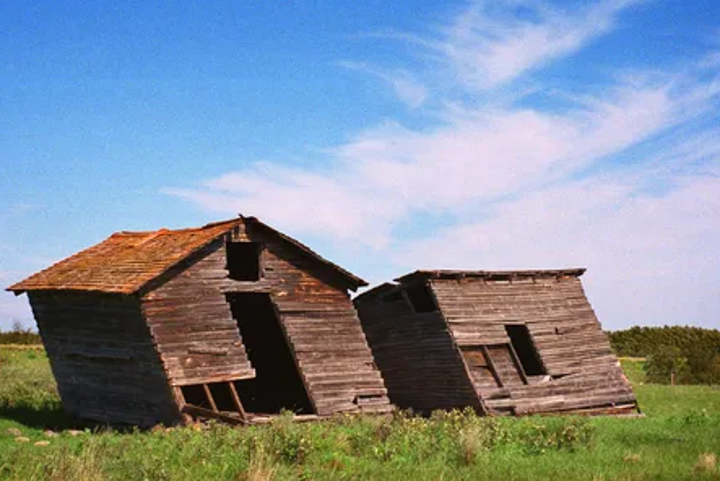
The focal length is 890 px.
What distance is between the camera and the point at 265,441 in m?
14.7

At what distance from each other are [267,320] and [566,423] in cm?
1147

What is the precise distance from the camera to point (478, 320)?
25.9 meters

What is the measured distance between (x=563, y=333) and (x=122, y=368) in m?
13.4

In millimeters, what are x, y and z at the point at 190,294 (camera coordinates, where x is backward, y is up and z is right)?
(-21038, -1299, -4022)

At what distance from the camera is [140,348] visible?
20.9 m

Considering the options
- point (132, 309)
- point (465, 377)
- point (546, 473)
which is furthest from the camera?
point (465, 377)

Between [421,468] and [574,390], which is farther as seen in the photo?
[574,390]

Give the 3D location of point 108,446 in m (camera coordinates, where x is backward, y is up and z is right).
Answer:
(-14.93, -3.50, -4.29)

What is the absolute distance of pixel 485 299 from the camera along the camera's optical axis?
2628 cm

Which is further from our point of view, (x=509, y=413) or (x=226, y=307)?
(x=509, y=413)

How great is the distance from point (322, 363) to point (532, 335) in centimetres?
759

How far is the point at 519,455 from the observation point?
50.9 feet

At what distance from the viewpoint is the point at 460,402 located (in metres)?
25.2

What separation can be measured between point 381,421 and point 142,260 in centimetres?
728

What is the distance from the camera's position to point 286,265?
22798 millimetres

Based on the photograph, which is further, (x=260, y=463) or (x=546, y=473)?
(x=546, y=473)

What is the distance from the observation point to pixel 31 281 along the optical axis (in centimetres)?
2513

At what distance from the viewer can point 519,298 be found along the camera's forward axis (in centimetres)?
2714

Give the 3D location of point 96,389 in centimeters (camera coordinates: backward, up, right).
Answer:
(-2321, -393, -695)

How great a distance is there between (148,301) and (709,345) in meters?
43.2

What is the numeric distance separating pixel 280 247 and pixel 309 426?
634cm

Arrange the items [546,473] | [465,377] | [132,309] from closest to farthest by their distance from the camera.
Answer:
[546,473]
[132,309]
[465,377]
